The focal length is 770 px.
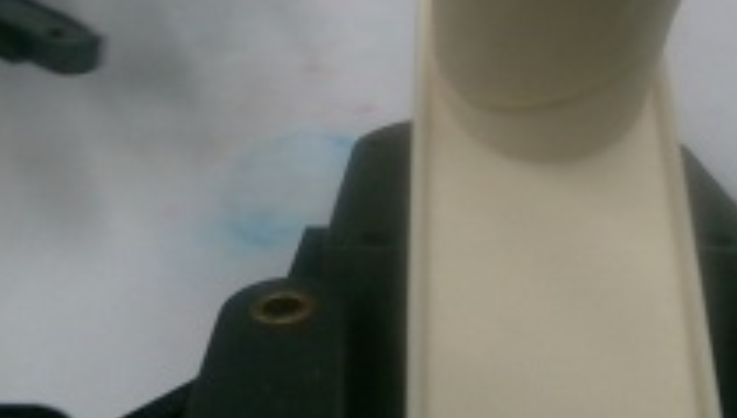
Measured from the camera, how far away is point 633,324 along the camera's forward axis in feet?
0.24

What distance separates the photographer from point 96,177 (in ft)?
0.85

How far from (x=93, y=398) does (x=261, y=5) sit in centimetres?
15.8

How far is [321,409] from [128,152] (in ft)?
0.72

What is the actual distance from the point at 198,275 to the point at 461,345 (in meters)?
0.16

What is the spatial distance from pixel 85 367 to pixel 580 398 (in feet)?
0.58

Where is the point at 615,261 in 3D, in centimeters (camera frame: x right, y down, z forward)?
(2.6, 0.5, 7.8)

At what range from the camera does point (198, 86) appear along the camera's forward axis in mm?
277

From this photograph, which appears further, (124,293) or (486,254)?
(124,293)

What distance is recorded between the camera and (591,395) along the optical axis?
0.07 m

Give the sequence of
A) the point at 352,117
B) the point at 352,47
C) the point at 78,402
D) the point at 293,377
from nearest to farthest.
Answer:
the point at 293,377 < the point at 78,402 < the point at 352,117 < the point at 352,47

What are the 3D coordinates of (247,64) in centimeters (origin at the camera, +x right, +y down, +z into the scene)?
(-4.3, -5.2, 27.9)

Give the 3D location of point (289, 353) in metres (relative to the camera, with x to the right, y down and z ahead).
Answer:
(-0.007, 0.012, 0.068)

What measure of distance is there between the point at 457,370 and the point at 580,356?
12 millimetres

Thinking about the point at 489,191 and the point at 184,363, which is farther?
the point at 184,363

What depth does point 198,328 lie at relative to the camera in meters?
0.22

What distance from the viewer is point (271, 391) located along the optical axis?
0.209 ft

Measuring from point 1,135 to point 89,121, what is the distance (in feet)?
0.10

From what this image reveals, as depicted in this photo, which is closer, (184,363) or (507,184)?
(507,184)

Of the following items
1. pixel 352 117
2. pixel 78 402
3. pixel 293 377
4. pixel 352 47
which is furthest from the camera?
pixel 352 47

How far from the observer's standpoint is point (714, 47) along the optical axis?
0.809 feet

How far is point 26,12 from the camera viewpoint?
0.702ft

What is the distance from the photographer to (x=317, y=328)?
2.81 inches
